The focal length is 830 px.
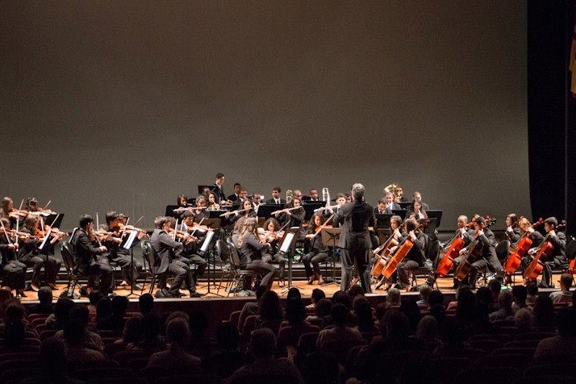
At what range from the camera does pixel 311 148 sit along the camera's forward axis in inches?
716

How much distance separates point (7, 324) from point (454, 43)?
45.5 ft

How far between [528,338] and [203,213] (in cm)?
870

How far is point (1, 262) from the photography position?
11.8 meters

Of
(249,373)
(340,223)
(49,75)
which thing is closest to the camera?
(249,373)

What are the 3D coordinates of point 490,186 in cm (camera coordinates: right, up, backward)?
(446, 12, -1826)

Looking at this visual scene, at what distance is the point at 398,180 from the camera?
719 inches

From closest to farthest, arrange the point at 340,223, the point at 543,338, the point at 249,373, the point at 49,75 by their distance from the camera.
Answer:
the point at 249,373 → the point at 543,338 → the point at 340,223 → the point at 49,75

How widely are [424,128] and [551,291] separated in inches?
343

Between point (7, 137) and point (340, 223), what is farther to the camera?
point (7, 137)

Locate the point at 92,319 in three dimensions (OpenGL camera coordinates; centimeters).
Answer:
(-185, -120, -794)

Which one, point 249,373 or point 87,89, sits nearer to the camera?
point 249,373

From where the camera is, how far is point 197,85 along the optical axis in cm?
1790

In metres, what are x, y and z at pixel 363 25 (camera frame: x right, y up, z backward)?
(1.61, 3.56, -17.87)

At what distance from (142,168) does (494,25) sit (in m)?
8.16

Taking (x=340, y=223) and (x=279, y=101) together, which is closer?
(x=340, y=223)

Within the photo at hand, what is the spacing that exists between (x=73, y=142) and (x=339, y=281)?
7277mm

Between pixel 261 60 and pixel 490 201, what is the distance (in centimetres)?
587

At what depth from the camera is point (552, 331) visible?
6.36 m

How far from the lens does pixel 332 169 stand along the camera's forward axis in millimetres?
18212

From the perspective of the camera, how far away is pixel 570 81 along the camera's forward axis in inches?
605

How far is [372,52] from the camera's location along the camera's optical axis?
17.9 m

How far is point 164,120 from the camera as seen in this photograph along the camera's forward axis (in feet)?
58.6
